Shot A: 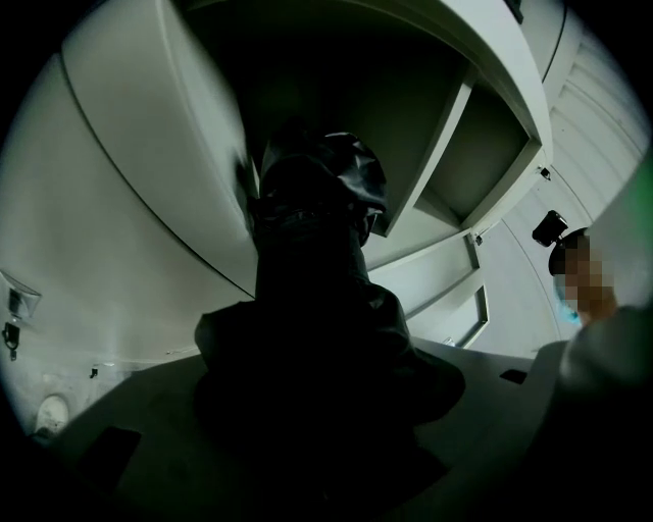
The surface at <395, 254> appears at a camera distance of 0.254m.
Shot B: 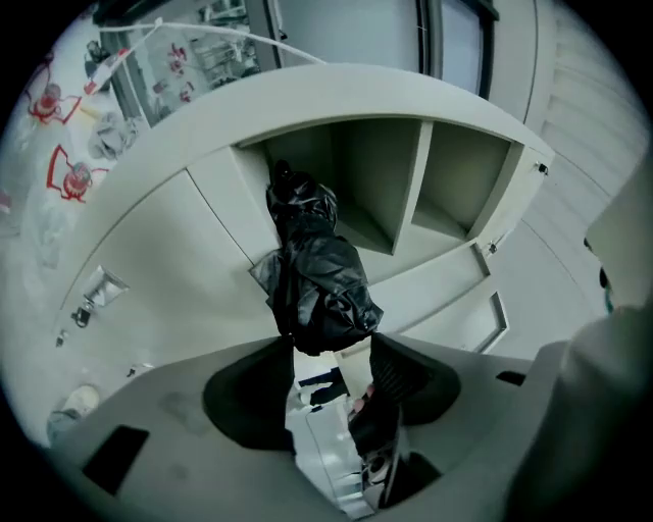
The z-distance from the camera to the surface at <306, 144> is 0.376m.
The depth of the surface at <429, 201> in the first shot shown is 0.337m.
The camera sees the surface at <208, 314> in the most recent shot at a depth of 0.163m.
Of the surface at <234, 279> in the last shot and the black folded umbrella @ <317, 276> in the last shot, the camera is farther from the surface at <234, 279> in the last shot.
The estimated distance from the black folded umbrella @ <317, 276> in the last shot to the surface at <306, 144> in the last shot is 0.449m.
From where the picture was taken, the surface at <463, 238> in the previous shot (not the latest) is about 0.293m away.
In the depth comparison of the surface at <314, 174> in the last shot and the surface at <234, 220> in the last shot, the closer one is the surface at <234, 220> in the last shot.
